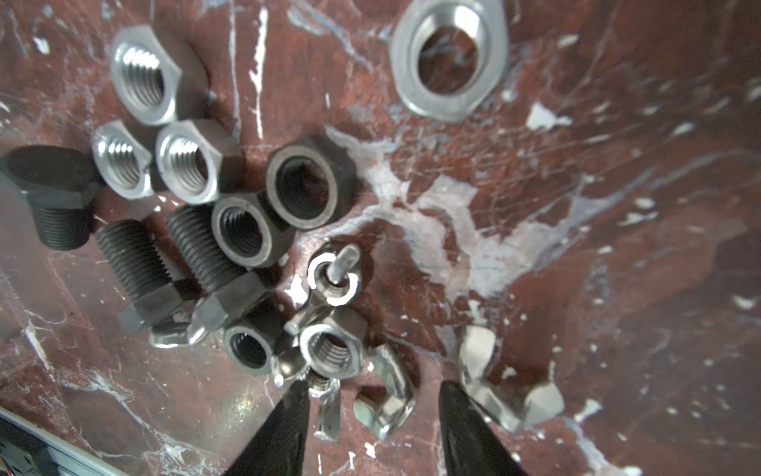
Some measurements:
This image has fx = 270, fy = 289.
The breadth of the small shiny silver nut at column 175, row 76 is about 0.028m.
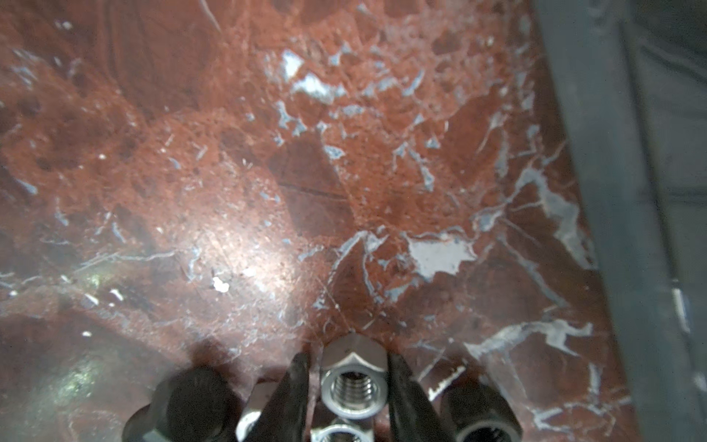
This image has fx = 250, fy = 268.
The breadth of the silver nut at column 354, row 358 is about 0.022m.
